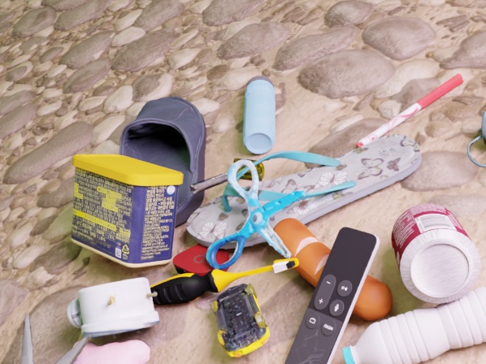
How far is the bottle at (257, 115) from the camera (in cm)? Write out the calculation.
Edge pixels: (261, 75), (258, 154)
True span ≈ 10.1 cm
Apparent span = sqrt((261 - 258)^2 + (154 - 75)^2) = 79 px
Focal length ≈ 750 px
Depth = focal length * true span / apparent span = 750 * 10.1 / 79 = 95.9 cm
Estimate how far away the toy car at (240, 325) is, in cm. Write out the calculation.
Edge pixels: (227, 289), (251, 352)
True span ≈ 6.8 cm
Apparent span = sqrt((251 - 227)^2 + (352 - 289)^2) = 67 px
Depth = focal length * true span / apparent span = 750 * 6.8 / 67 = 76.1 cm
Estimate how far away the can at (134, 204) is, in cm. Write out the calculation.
Edge pixels: (127, 156), (127, 267)
True span ≈ 12.9 cm
Apparent span = 267 - 156 = 111 px
Depth = focal length * true span / apparent span = 750 * 12.9 / 111 = 87.2 cm
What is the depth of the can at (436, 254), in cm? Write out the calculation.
Edge pixels: (434, 204), (434, 304)
True span ≈ 8.8 cm
Apparent span = 304 - 204 = 100 px
Depth = focal length * true span / apparent span = 750 * 8.8 / 100 = 66.0 cm
